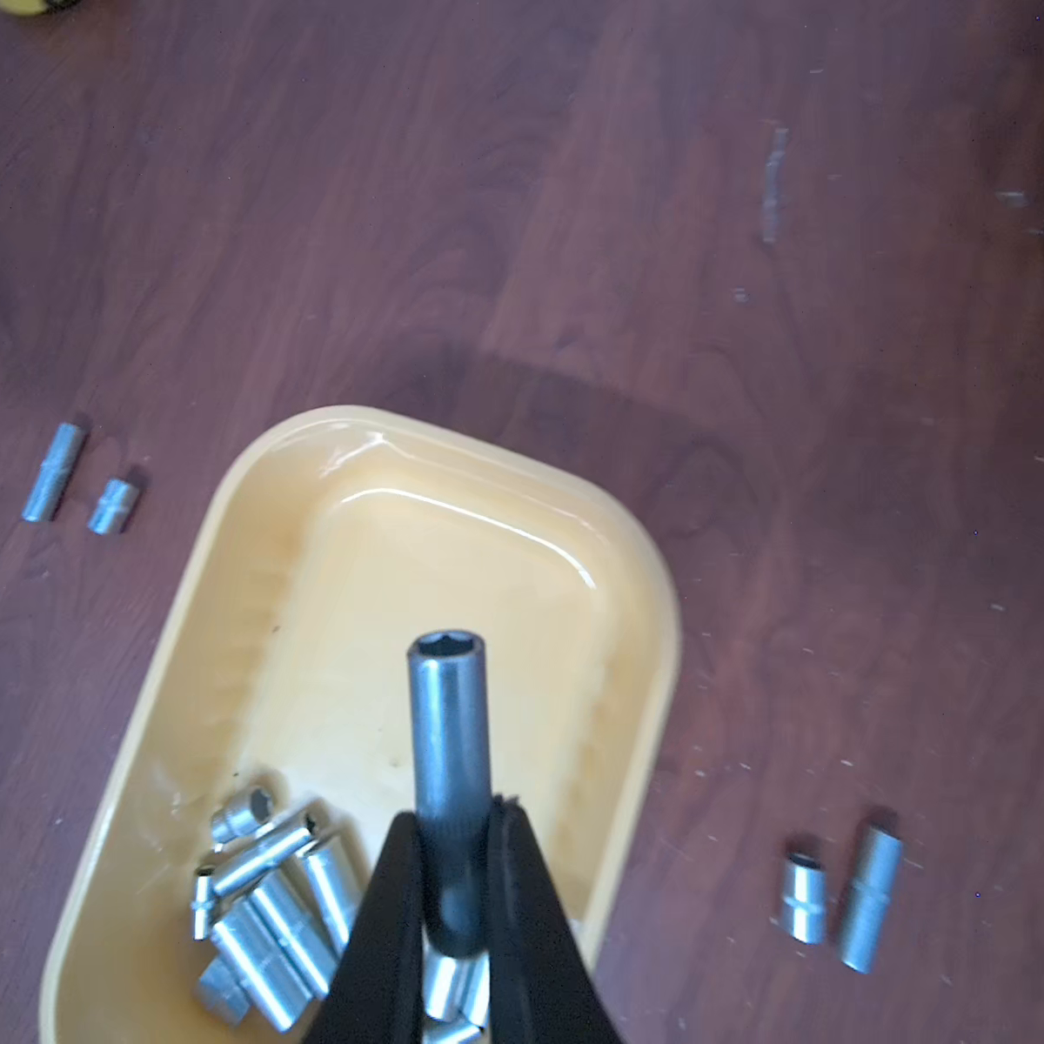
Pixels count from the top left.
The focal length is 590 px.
If the image is rotated 180 degrees, which side of the short socket at 241,817 does the long socket at 444,658 end up on: left or right?
[A] left [B] right
-> A
If the long socket at 444,658's image x-coordinate (increasing rightward) were mistakenly reported using the short socket at 241,817's, would the value be too large or too small?
[A] too large [B] too small
-> B
If you slide a sheet of paper up over the printed photo from its bottom edge, which of the long socket at 444,658 or the short socket at 241,817 gets hidden first?
[A] the short socket [B] the long socket
-> A
